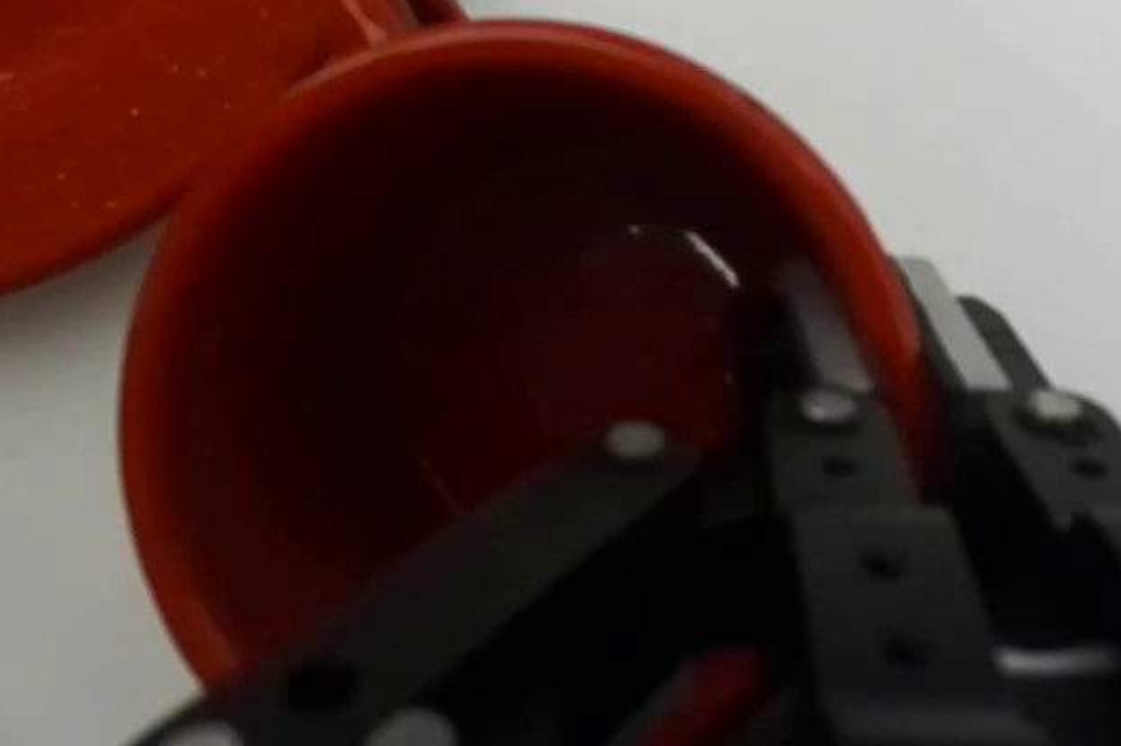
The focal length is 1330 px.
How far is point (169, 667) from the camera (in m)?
0.261
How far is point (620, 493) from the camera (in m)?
0.113
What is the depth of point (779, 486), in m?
0.116
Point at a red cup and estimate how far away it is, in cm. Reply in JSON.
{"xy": [466, 248], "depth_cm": 22.1}
